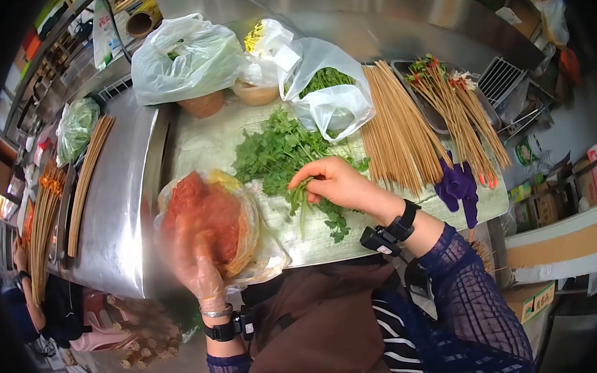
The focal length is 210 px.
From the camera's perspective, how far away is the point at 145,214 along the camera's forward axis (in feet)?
1.081

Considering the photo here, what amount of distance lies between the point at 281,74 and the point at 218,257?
1.275 feet

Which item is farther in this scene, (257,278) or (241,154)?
(241,154)

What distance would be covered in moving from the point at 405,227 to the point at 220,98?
1.680ft

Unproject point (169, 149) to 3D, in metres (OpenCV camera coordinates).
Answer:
(-0.348, -0.102, 0.485)

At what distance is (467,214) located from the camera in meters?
0.389

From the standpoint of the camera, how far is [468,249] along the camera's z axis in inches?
9.49

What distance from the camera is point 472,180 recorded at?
395mm

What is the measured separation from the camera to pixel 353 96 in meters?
0.394

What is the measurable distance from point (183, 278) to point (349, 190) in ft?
0.903

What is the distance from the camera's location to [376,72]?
53.9 cm

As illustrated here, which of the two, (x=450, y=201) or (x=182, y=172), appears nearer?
(x=450, y=201)

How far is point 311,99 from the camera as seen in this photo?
16.55 inches

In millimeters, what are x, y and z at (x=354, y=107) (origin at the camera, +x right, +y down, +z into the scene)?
(111, -161, 392)

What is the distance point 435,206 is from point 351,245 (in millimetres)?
226

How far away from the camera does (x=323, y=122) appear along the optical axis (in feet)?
1.418

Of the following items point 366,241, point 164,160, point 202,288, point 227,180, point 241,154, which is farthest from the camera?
point 164,160

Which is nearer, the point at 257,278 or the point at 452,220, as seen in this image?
the point at 257,278

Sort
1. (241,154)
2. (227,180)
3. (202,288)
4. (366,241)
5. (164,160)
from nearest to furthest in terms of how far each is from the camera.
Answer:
(202,288), (366,241), (227,180), (241,154), (164,160)

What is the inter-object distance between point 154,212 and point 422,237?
0.484 meters

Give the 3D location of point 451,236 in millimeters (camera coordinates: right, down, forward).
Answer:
(230, 73, 247)

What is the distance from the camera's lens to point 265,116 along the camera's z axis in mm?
505

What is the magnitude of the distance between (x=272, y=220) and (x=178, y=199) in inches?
7.56
